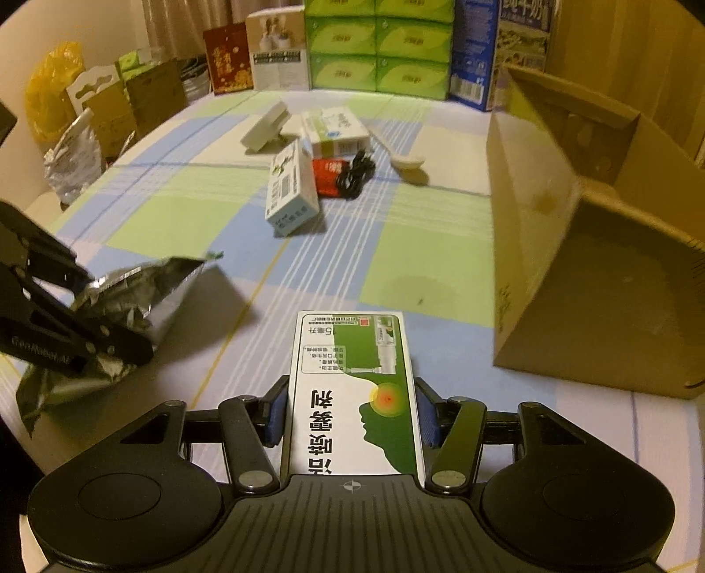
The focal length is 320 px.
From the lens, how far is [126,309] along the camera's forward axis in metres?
0.165

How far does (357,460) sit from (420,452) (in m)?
0.022

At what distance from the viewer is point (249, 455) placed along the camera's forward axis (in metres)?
0.064

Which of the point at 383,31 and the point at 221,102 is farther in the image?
the point at 221,102

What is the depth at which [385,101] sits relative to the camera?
500 mm

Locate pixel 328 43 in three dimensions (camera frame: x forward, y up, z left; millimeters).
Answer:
(470, 480, 39)

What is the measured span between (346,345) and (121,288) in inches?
5.41

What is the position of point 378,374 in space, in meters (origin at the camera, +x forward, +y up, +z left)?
(0.129, -0.028, -0.011)

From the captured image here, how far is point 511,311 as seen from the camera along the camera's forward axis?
0.578ft

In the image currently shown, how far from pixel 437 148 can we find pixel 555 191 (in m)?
0.302

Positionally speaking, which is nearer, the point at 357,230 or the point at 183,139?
the point at 357,230

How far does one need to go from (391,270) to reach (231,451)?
0.205 metres

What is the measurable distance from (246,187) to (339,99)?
0.312 meters

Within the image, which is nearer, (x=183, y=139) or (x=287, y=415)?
(x=287, y=415)

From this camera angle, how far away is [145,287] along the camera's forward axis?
170 mm

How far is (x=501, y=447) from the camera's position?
153mm

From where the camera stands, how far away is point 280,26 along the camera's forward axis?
1.480ft

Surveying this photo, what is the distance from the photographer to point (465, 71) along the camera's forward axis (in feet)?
1.493

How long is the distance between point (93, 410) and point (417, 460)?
22.0 cm

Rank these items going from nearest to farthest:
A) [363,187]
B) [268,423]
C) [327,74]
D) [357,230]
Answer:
[268,423], [357,230], [363,187], [327,74]

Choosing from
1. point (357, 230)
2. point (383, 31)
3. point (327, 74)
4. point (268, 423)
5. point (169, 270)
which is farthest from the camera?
point (327, 74)

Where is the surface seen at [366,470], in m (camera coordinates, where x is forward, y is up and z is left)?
(0.102, -0.056, -0.005)

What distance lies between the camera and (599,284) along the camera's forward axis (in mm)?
121
